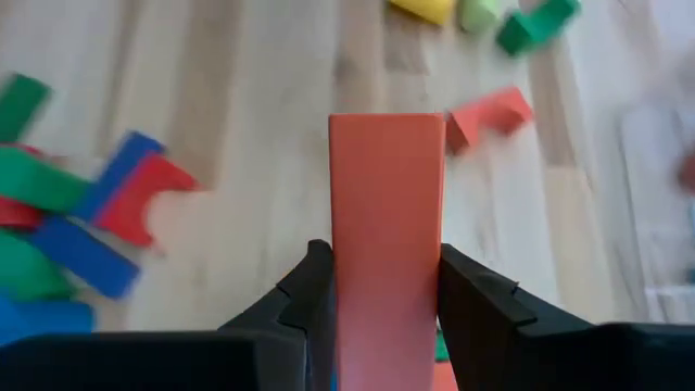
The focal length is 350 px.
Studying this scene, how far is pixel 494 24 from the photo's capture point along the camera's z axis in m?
0.33

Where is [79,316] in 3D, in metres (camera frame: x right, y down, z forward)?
(-0.182, 0.080, 0.232)

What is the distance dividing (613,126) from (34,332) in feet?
1.44

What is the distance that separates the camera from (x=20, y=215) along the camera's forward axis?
24.1 cm

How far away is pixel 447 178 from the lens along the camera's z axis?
0.28m

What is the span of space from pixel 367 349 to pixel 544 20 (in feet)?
1.08

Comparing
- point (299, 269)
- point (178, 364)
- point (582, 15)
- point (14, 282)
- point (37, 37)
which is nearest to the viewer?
point (178, 364)

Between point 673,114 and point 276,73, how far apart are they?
351mm

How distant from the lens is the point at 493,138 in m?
0.30

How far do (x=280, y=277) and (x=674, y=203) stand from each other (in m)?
0.32

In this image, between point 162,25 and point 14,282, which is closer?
point 14,282

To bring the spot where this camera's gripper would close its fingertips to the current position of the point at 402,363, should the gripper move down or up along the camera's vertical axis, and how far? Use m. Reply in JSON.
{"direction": "down", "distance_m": 0.030}

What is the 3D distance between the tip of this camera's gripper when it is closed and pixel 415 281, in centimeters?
1.5

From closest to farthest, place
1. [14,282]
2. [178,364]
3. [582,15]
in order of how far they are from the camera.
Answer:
[178,364] < [14,282] < [582,15]

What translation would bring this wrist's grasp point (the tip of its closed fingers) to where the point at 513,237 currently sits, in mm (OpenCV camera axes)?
(113, 13, 165)

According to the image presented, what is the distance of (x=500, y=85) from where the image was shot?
0.31 m

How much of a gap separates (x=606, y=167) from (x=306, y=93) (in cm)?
25.9

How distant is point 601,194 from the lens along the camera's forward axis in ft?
0.94

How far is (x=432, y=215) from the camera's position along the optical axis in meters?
0.09

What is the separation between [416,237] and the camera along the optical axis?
0.310 feet

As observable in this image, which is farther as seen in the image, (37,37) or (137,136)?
(37,37)

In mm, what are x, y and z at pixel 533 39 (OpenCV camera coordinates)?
(153, -133, 299)

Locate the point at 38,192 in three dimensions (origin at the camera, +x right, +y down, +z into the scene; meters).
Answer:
(-0.202, -0.002, 0.224)

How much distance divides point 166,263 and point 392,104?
217 millimetres

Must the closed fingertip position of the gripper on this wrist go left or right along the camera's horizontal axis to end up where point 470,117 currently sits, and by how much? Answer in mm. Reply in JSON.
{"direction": "right", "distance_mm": 77}

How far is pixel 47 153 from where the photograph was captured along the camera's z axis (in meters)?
0.28

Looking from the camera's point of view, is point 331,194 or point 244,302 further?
point 244,302
